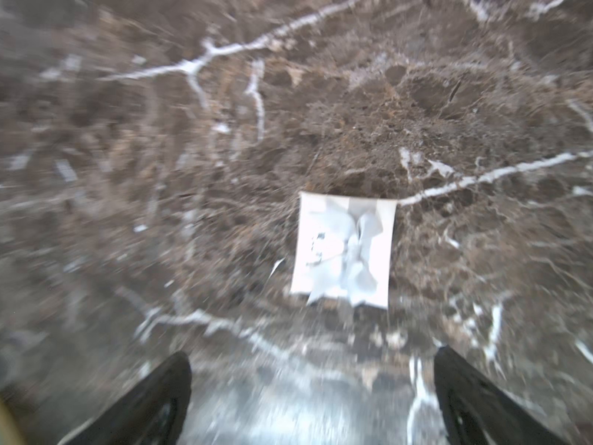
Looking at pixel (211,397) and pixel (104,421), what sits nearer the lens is pixel (104,421).
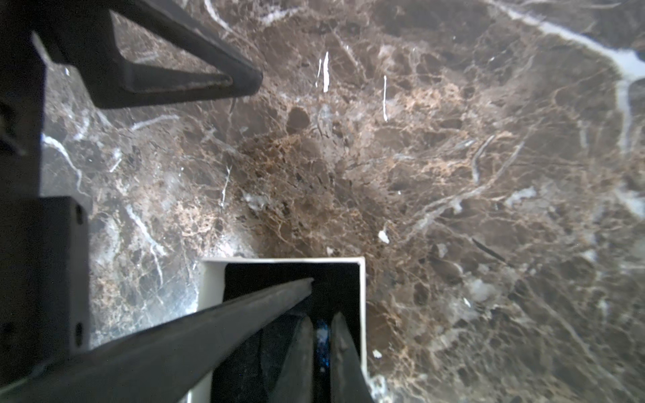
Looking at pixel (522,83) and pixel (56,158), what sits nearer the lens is pixel (522,83).
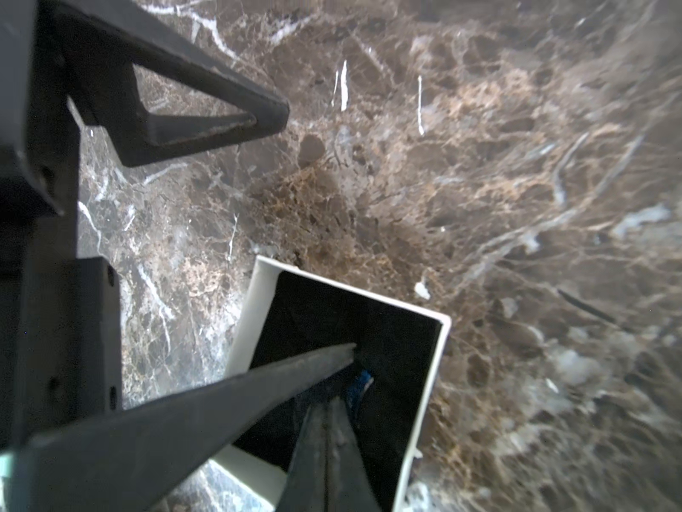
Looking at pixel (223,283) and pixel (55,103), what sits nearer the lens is pixel (55,103).
